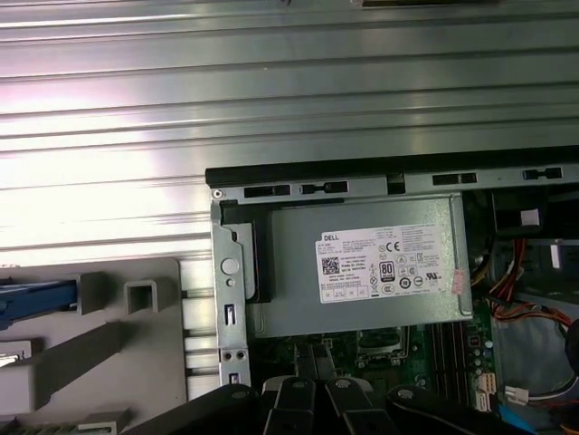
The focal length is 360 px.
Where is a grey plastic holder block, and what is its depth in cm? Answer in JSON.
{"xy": [156, 294], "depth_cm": 32.4}
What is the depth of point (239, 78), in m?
0.38
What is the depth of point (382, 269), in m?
0.22
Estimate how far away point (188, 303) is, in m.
0.37
